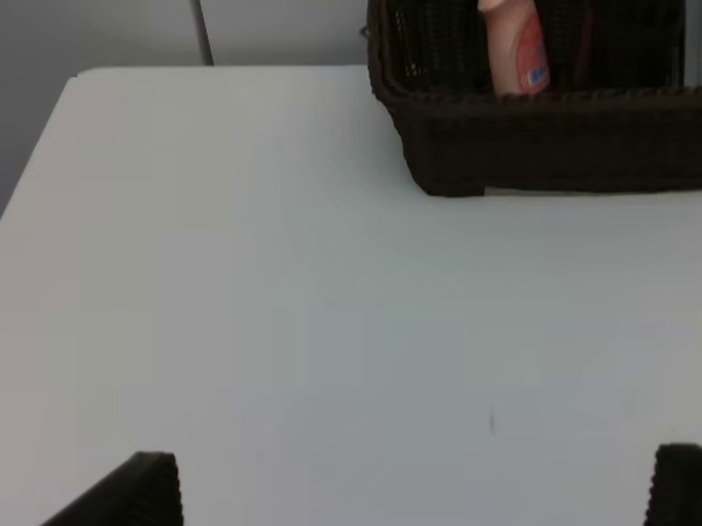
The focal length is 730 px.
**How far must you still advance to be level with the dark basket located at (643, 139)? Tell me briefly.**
Something like 39.1 cm.

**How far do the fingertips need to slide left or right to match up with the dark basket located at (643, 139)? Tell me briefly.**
Roughly 16.6 cm to the right.

